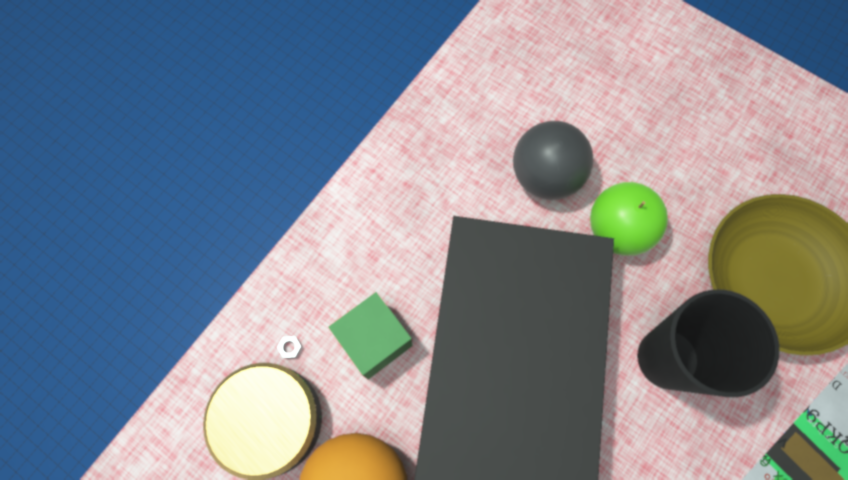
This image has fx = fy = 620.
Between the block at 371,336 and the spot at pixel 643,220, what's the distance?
roughly 22.9 centimetres
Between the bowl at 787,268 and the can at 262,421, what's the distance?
roughly 44.6 centimetres
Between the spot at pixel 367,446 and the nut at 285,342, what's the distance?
roughly 12.1 centimetres
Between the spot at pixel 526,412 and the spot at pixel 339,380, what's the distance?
roughly 15.5 centimetres
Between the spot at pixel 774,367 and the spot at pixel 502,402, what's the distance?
roughly 18.0 centimetres
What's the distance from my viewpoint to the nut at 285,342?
roughly 50.4 centimetres
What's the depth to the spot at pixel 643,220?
roughly 48.0 centimetres
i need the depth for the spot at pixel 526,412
roughly 43.8 centimetres
